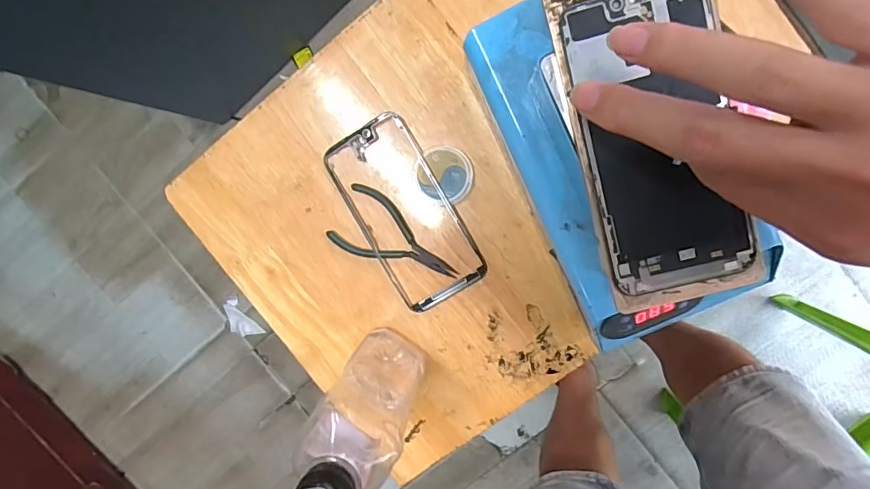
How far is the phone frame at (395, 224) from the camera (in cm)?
40.5
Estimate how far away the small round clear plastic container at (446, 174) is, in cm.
39.4
